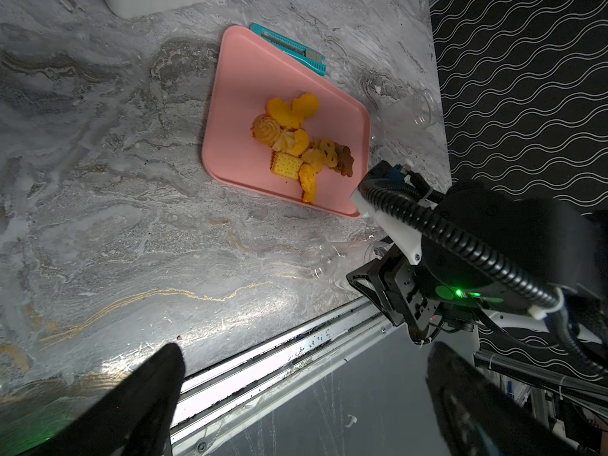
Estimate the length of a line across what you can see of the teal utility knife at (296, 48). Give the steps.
Physical size ≈ 13.0 cm
Endpoints: (257, 23), (326, 68)
Size in pixels = √((326 - 257)² + (68 - 23)²) = 82 px
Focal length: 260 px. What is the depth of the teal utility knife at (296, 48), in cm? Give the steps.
Depth = focal length × physical size / size in pixels = 260 × 13.0 / 82 = 41.2 cm
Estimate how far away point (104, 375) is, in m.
0.260
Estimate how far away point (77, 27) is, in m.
0.266
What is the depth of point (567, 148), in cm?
57.9
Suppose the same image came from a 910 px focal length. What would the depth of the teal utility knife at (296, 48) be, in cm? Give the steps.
Depth = focal length × physical size / size in pixels = 910 × 13.0 / 82 = 144.3 cm
